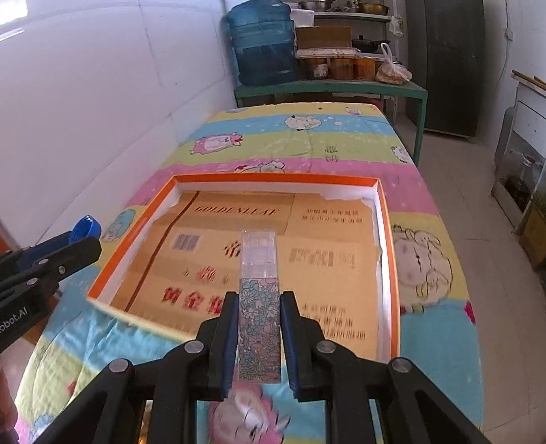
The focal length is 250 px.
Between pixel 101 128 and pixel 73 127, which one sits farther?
pixel 101 128

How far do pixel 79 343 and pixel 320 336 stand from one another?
0.908 ft

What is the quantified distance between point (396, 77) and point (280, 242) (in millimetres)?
957

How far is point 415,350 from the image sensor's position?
0.168 m

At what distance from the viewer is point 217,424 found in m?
0.142

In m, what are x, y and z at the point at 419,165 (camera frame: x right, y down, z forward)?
(0.913, -0.360, 1.332)

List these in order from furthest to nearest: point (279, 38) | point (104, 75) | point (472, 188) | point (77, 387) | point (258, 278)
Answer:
1. point (472, 188)
2. point (279, 38)
3. point (104, 75)
4. point (77, 387)
5. point (258, 278)

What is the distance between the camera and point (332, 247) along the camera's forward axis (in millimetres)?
262

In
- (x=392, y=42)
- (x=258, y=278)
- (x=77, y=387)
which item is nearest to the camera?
(x=258, y=278)

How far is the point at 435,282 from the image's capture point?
213mm

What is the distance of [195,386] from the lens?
0.062 metres

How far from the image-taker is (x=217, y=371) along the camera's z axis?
68mm

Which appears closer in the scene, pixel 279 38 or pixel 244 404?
pixel 244 404

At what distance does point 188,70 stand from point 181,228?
0.528m

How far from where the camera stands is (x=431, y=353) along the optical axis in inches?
6.38

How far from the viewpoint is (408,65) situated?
155.4 cm

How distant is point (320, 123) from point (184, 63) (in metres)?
0.410

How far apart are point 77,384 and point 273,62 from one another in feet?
3.707

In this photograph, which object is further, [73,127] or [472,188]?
[472,188]

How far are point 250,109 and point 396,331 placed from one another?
700 millimetres

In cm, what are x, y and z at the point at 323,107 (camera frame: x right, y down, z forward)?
(14.4, -32.5, 64.5)

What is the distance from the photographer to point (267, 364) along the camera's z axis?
0.099m

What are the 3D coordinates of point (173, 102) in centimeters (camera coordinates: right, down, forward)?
(-24.4, -30.2, 53.3)
